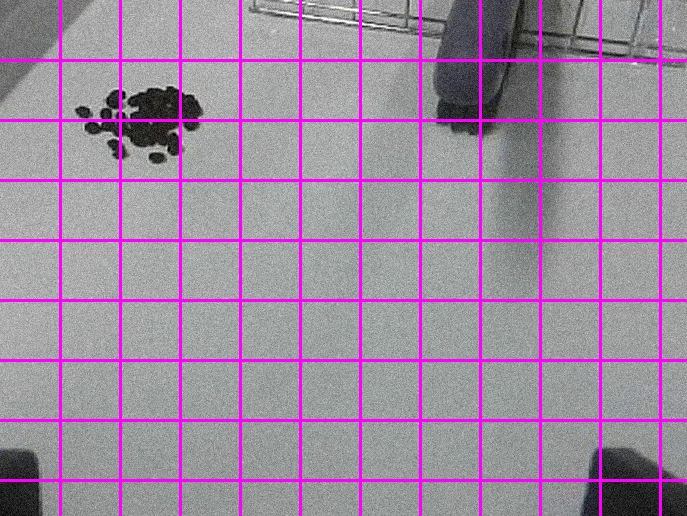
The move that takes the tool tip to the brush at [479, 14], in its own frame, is 76 mm to the right, 53 mm up and 268 mm forward.
